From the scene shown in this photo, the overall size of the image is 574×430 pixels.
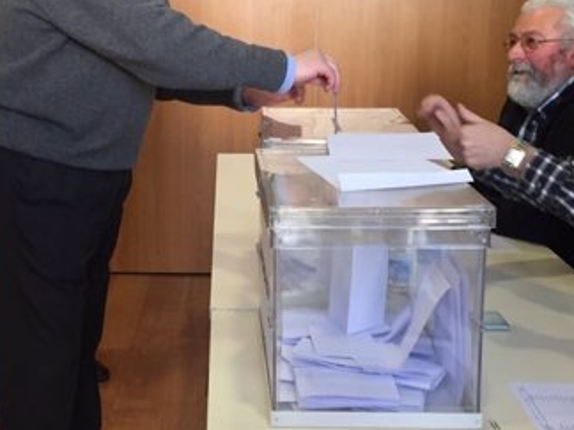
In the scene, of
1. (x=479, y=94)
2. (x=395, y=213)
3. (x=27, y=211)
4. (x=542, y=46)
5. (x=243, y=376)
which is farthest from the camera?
(x=479, y=94)

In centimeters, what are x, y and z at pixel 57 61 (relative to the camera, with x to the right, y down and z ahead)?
(-42, -28, 161)

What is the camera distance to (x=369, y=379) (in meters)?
1.27

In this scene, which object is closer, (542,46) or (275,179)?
(275,179)

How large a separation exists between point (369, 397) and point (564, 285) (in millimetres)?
799

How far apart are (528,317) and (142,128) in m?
0.80

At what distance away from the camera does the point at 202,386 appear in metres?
2.97

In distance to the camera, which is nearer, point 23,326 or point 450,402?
point 450,402

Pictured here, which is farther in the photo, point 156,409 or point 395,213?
point 156,409

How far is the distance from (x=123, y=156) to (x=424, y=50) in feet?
7.72

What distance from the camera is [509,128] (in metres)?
2.67

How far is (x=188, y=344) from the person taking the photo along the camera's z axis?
10.8 ft

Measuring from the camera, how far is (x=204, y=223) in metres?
4.01

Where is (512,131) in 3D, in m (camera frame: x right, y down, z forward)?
(0.63, -0.24, 2.65)

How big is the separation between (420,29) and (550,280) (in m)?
2.09

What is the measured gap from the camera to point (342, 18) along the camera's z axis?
12.5ft

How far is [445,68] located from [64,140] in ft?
8.23

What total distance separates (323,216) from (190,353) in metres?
2.12

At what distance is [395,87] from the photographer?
12.8 feet

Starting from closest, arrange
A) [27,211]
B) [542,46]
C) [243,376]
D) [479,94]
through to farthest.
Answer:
[243,376]
[27,211]
[542,46]
[479,94]

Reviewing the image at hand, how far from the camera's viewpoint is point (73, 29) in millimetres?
1525

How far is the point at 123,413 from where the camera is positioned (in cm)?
277

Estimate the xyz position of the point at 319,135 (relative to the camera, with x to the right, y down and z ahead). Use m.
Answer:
(0.06, -0.15, 1.76)
